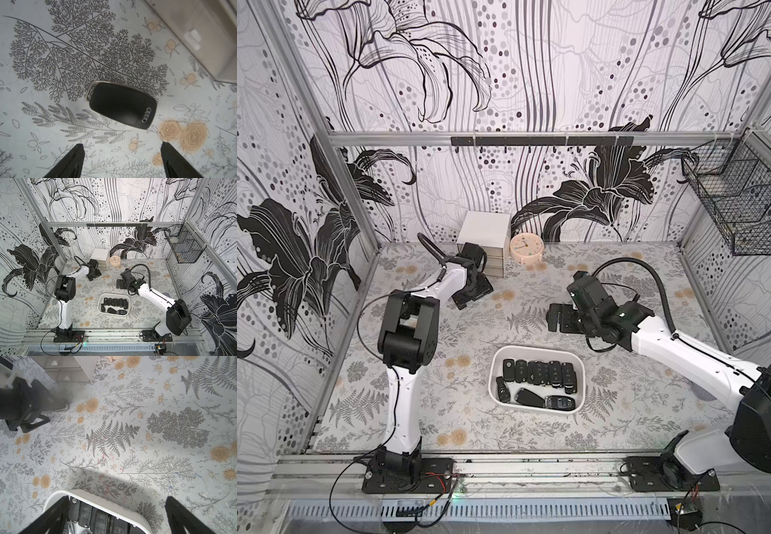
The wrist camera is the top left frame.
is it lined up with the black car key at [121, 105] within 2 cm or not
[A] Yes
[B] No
[B] No
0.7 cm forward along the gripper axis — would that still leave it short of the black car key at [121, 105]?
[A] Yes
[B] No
[A] Yes
